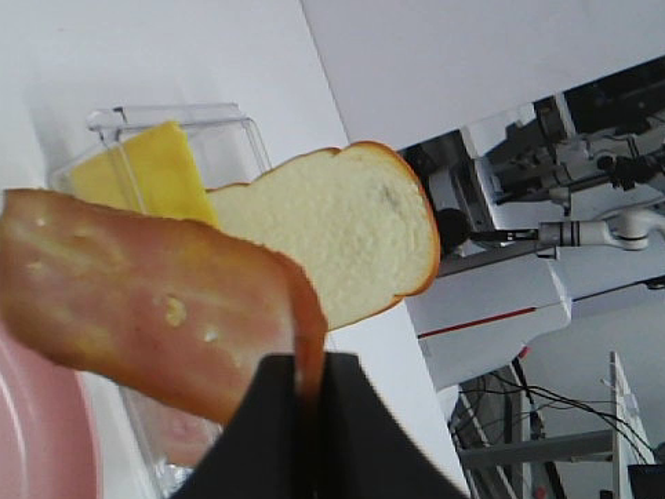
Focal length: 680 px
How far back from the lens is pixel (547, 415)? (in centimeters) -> 353.5
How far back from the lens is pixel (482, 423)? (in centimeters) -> 338.9
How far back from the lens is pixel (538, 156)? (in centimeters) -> 271.7
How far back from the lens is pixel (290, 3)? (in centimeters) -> 65.6
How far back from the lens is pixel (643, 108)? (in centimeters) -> 292.5
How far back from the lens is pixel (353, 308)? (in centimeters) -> 39.1
